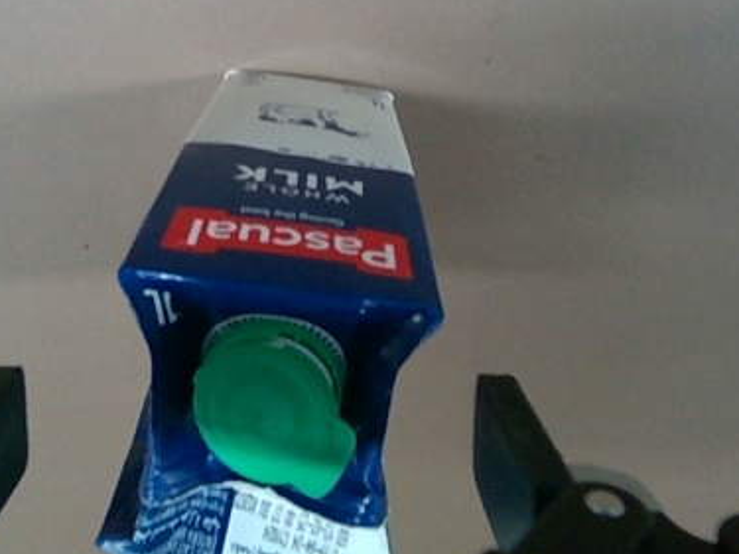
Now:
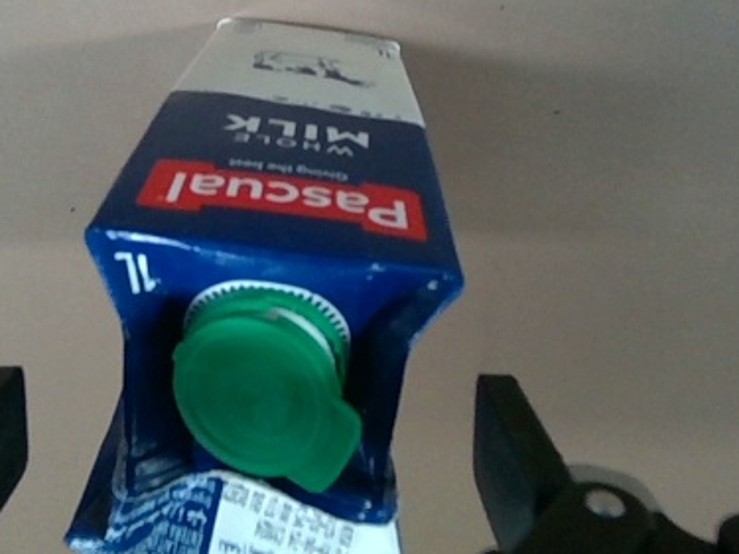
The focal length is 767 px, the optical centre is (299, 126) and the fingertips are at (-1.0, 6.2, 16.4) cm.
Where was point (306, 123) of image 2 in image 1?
[307, 172]
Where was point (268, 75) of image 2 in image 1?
[273, 127]
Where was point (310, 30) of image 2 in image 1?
[310, 82]
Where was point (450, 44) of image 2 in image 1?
[440, 92]
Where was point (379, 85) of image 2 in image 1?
[373, 136]
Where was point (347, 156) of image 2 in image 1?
[344, 203]
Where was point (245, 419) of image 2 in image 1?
[256, 434]
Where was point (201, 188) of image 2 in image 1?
[217, 233]
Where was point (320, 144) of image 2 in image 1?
[319, 193]
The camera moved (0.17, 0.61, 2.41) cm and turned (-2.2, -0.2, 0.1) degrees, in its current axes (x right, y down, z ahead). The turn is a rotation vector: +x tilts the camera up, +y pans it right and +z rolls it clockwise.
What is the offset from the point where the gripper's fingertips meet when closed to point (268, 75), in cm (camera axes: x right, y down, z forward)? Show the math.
Match in image 1: (273, 127)
Lens distortion: small
Corrected for the turn = (273, 127) rotated by (2.2, 0.2, -0.1) degrees = (276, 98)
Shift in y = 98 − 75 = 23 px
Pixels from centre = 98 − 126 = -28 px
Depth = (focal length × move down − pixels from centre × move ahead) / shift = (767 × 0.61 − (-28) × 2.41) / 23 = (467.87 − (-67.48)) / 23 = 535.35 / 23 = 23.3 cm
Right of the camera = (x − centre x) × depth / focal length = (268 − 299) × 23.3 / 767 = -0.9 cm
Down from the camera = (y − centre y) × depth / focal length = (75 − 126) × 23.3 / 767 = -1.5 cm
From the fingertips = (right, down, depth) − fingertips = (-0.9, -1.5, 23.3) − (-1.0, 6.2, 16.4) = (0.1, -7.7, 6.9) cm
Between the fingers? no
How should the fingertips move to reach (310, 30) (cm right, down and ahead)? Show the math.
Match in image 1: (310, 82)
Lens distortion: small
Corrected for the turn = (310, 82) rotated by (2.2, 0.2, -0.1) degrees = (313, 52)
Shift in y = 52 − 30 = 22 px
Pixels from centre = 52 − 126 = -74 px
Depth = (focal length × move down − pixels from centre × move ahead) / shift = (767 × 0.61 − (-74) × 2.41) / 22 = (467.87 − (-178.34)) / 22 = 646.21 / 22 = 29.4 cm
Right of the camera = (x − centre x) × depth / focal length = (310 − 299) × 29.4 / 767 = 0.4 cm
Down from the camera = (y − centre y) × depth / focal length = (30 − 126) × 29.4 / 767 = -3.7 cm
From the fingertips = (right, down, depth) − fingertips = (0.4, -3.7, 29.4) − (-1.0, 6.2, 16.4) = (1.4, -9.9, 13.0) cm
Between the fingers? no
